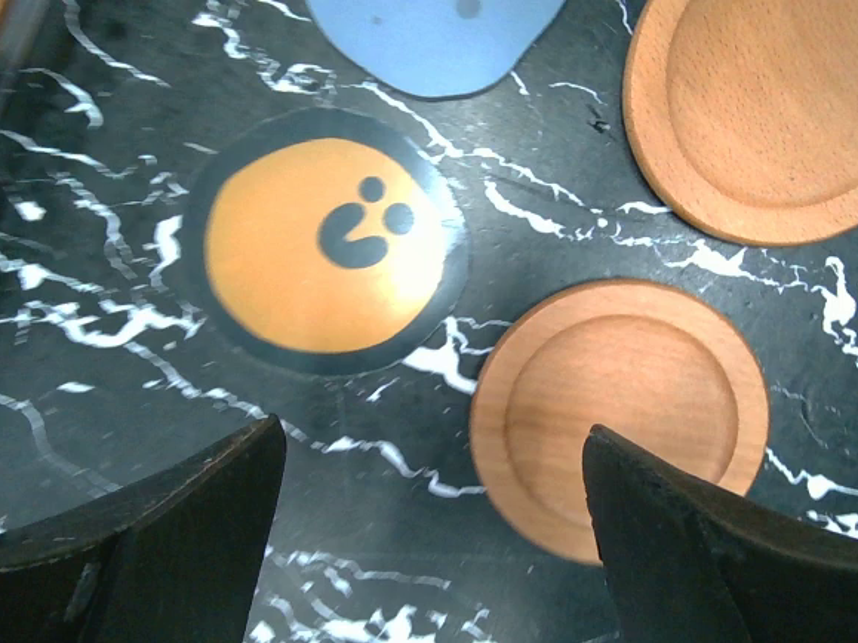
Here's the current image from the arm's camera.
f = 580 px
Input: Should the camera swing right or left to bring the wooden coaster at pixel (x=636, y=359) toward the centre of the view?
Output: right
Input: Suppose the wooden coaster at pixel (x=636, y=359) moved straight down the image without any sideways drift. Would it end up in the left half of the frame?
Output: no
